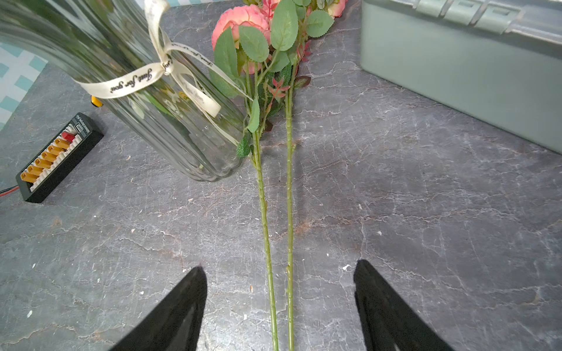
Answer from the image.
### Which way should the camera turn, right or left, for the vase seen at column 170, row 128 to leave the frame before whatever is at the centre of the current view does?
right

### Which half of the frame is the worse place to drop a tool that must not touch the vase seen at column 170, row 128, right or left?
left

